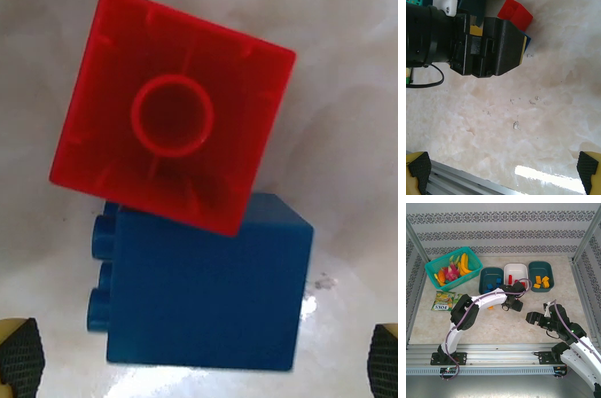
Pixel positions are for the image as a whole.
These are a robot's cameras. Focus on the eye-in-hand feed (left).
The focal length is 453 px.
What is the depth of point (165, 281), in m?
0.09
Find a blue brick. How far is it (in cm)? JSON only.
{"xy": [203, 284], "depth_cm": 8.7}
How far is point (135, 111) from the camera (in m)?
0.07
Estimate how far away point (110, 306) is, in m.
0.09
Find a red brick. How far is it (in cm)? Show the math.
Position in the image: (174, 135)
Edge pixels: (137, 208), (200, 19)
Size in pixels = sqrt((200 - 137)^2 + (208 - 19)^2) = 199 px
Physical size ≈ 3.1 cm
Distance from the camera = focal length * physical size / size in pixels = 453 * 3.1 / 199 = 7.1 cm
